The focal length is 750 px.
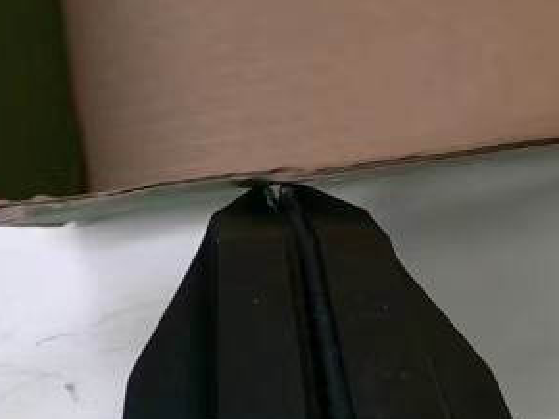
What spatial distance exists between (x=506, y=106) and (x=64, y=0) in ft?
0.28

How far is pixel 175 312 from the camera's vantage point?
0.236 ft

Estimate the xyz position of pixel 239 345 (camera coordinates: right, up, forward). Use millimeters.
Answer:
(-4, -11, 66)

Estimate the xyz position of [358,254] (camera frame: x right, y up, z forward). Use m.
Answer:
(0.008, -0.004, 0.078)

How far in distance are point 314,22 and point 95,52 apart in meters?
0.04

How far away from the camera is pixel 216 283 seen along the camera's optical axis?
0.07m

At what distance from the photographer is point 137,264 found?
140 millimetres

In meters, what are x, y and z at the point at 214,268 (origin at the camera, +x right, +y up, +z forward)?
(-0.007, -0.006, 0.074)

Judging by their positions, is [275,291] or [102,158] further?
[102,158]

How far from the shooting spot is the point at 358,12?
134mm

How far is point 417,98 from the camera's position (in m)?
0.13

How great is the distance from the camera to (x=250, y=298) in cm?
7.0

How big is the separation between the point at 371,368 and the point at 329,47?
8.2 cm

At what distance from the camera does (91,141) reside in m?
0.14

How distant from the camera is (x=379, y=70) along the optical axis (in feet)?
0.44

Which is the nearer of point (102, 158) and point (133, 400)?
point (133, 400)

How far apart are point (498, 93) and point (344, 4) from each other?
0.03 meters

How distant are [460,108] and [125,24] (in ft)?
0.21

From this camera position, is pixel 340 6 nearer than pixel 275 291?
No

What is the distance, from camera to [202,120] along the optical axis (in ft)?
0.45

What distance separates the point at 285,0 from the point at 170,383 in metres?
0.09
